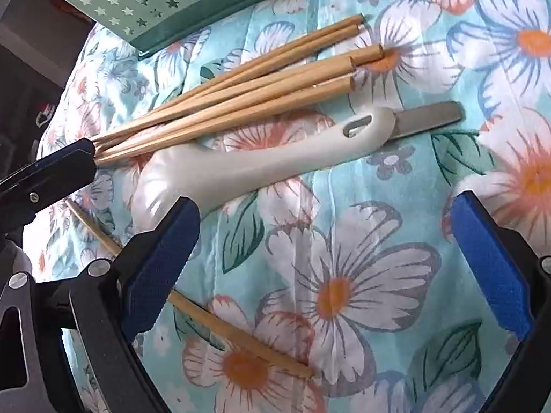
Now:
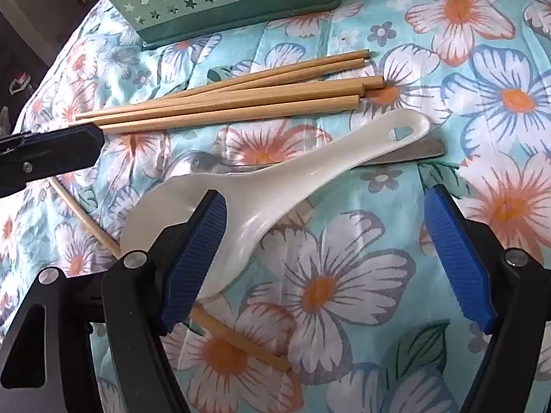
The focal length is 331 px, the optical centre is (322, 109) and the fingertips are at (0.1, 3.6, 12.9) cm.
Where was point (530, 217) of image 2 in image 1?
out of view
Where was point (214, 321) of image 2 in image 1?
[234, 332]
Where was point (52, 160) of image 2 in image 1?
[54, 186]
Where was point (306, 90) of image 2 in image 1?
[296, 72]
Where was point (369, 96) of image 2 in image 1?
[367, 66]
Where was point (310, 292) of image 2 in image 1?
[324, 296]
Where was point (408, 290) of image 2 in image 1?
[432, 289]
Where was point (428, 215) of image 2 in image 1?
[457, 219]
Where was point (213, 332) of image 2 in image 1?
[233, 345]
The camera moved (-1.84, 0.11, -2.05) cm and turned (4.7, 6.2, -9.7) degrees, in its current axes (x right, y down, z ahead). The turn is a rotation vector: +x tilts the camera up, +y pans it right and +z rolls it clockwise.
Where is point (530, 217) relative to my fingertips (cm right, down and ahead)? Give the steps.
In image 1: out of view, so can't triangulate
Depth: about 11.6 cm
Right of the camera: about 8.9 cm
Down from the camera: about 4.6 cm
Offset = (right, down, depth) - fingertips = (8.9, 4.6, 11.6) - (0.1, 3.6, 12.9) = (8.8, 1.0, -1.3) cm
Would the fingertips close on that exact spot? no
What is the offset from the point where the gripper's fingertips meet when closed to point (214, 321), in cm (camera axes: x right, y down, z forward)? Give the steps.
In image 1: (234, 332)
Lens distortion: too large to triangulate
Depth: about 12.2 cm
Right of the camera: about -4.9 cm
Down from the camera: about 9.7 cm
Offset = (right, down, depth) - fingertips = (-4.9, 9.7, 12.2) - (0.1, 3.6, 12.9) = (-5.0, 6.1, -0.7) cm
Would the fingertips close on that exact spot? no
